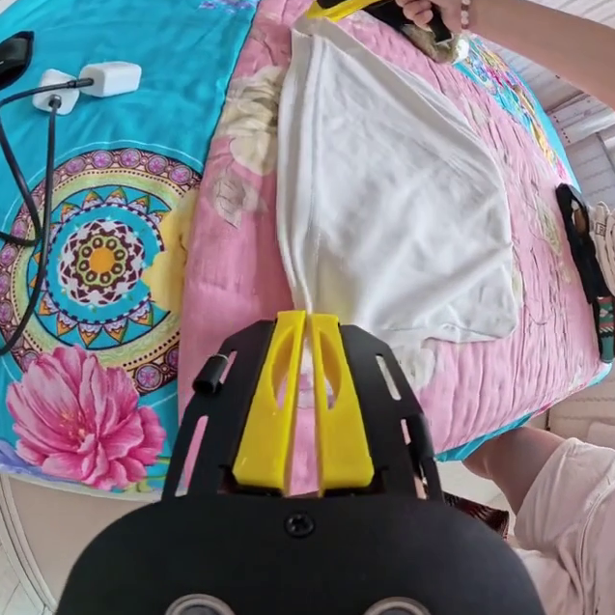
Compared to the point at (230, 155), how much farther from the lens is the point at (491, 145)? Subtracting the depth of the point at (230, 155) from that of the point at (491, 145) gives 306 millimetres.
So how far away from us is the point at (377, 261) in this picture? The distance between the lens and the point at (377, 261) is 248 millimetres.
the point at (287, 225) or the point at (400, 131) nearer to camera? Depth-wise, of the point at (287, 225) and the point at (400, 131), the nearer is the point at (287, 225).
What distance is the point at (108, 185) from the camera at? Measured from the camera, the point at (108, 185) is 187 millimetres away.
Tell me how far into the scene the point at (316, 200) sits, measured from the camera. The scene depth at the point at (316, 200) is 237 millimetres.
